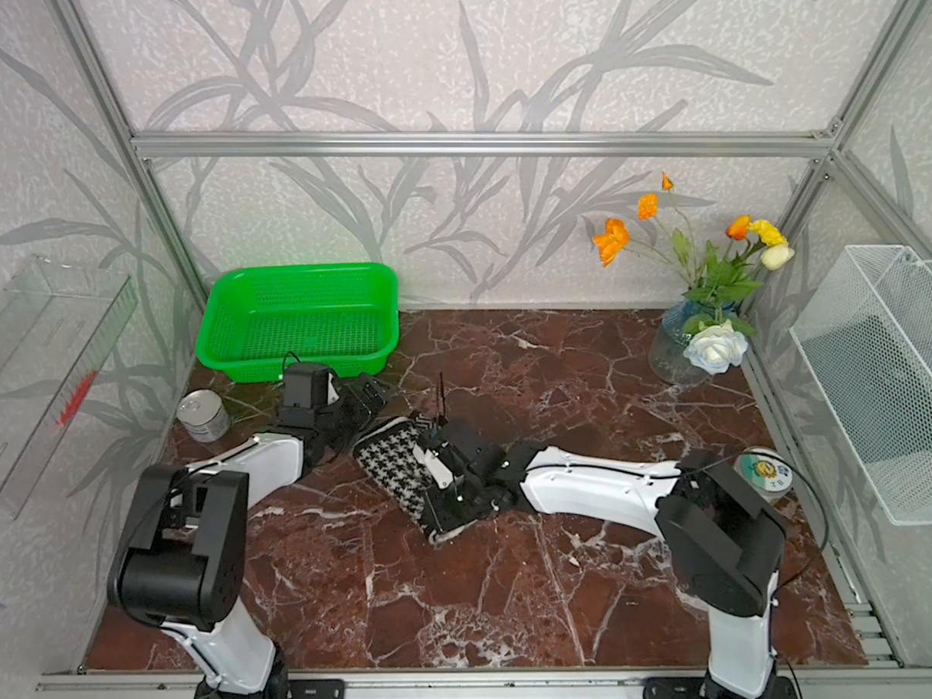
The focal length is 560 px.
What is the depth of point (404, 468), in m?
0.90
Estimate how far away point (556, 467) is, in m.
0.63
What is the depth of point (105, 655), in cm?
81.2
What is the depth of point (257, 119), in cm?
94.8
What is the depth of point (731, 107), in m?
0.94
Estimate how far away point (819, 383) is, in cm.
84.9
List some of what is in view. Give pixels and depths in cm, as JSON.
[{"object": "silver tin can", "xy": [205, 418], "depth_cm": 98.3}, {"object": "glass vase with flowers", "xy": [703, 333], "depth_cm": 83.1}, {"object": "white wire mesh basket", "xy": [914, 418], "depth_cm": 87.4}]
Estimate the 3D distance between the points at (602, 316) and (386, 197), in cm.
52.6
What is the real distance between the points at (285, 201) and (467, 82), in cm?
40.5
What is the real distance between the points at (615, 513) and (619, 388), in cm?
56.2
